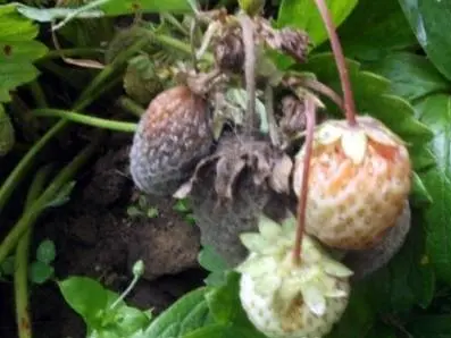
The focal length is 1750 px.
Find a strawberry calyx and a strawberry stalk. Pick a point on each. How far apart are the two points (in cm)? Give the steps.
Strawberry calyx: pixel (290, 272), depth ≈ 37.3 cm
Strawberry stalk: pixel (305, 177), depth ≈ 36.5 cm
Gap across the image ≈ 2.1 cm
Depth gap = 37.3 - 36.5 = 0.8 cm
Total distance = √(gap across the image² + depth gap²) = √(2.1² + 0.8²) = 2.2 cm
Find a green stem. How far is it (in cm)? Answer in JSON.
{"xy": [86, 119], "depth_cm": 47.9}
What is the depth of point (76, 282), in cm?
45.7
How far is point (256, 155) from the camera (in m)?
0.39
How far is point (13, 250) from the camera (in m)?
0.49
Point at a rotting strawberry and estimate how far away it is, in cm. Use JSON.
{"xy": [355, 183], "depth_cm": 36.5}
